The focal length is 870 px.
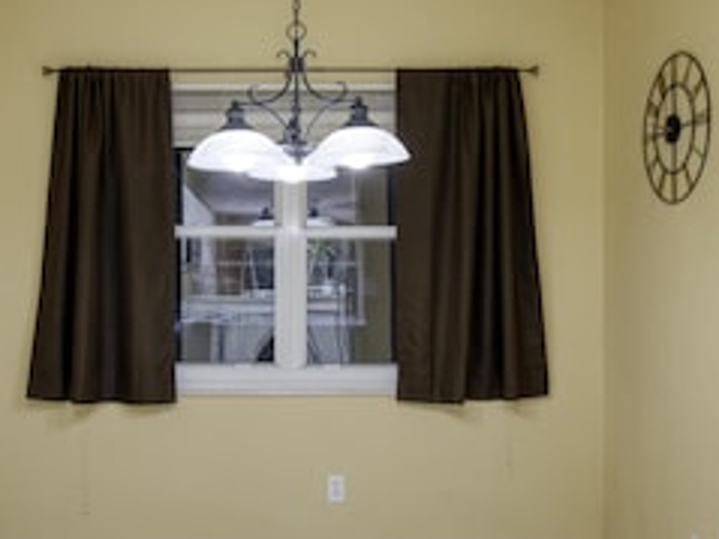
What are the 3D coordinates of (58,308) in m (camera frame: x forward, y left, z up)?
(3.66, 1.32, -0.17)

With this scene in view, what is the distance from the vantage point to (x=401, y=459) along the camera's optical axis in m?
3.89

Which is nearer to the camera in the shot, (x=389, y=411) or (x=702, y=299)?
(x=702, y=299)

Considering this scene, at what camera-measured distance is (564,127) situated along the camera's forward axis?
402cm

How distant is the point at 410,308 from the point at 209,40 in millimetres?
1494

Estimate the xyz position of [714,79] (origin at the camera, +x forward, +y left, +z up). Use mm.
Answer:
(3038, -1173, 632)

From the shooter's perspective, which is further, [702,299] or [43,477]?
[43,477]

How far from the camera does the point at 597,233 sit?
4033mm

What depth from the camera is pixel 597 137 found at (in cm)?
404

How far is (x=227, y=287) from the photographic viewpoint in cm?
397

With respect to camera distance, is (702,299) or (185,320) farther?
(185,320)

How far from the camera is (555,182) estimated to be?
4.02 metres

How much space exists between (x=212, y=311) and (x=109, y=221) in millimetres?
629

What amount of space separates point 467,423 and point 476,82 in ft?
4.96

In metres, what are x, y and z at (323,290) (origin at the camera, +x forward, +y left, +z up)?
(4.02, 0.18, -0.10)

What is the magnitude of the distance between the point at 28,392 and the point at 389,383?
5.26 feet

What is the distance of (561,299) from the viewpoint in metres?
4.00

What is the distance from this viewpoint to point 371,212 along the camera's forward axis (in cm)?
404

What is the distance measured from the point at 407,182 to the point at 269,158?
164 cm

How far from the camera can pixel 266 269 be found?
3.99 m

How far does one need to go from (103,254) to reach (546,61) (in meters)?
2.16
